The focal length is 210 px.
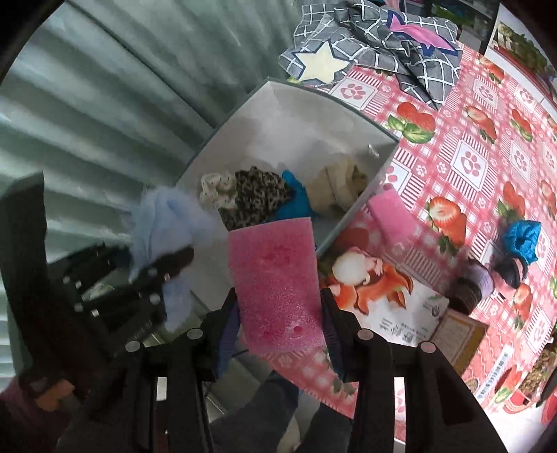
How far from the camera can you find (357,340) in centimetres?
7.2

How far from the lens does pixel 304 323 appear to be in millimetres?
104

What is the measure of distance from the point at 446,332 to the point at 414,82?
40.8cm

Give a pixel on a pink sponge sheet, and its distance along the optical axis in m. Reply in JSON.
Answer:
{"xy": [279, 279], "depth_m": 0.103}

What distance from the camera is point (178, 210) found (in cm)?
14.8

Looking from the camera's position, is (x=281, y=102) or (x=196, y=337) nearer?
(x=196, y=337)

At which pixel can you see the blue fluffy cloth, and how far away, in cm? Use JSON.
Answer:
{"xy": [164, 223], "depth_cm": 14.2}

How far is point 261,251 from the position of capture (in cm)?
10.4

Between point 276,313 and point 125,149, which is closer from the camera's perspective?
point 276,313

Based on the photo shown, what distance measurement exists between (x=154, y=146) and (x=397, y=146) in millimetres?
716

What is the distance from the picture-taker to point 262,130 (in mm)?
322

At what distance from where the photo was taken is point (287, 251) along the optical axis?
0.336ft

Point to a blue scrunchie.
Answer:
[522,237]

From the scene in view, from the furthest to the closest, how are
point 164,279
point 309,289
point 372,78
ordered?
point 372,78 → point 164,279 → point 309,289

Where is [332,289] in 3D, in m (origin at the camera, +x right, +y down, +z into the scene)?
(0.055, 0.055, 0.220)

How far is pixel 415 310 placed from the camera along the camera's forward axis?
19.2 centimetres

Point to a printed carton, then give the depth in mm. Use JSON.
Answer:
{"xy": [383, 289], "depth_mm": 205}

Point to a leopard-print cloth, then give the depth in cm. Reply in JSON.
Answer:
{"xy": [254, 199], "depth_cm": 27.5}

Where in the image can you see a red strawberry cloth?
(470, 157)

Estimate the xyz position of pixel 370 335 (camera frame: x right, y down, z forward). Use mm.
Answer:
(36, 39, 74)

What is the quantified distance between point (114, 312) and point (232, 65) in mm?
855

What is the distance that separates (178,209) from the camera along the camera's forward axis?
147mm
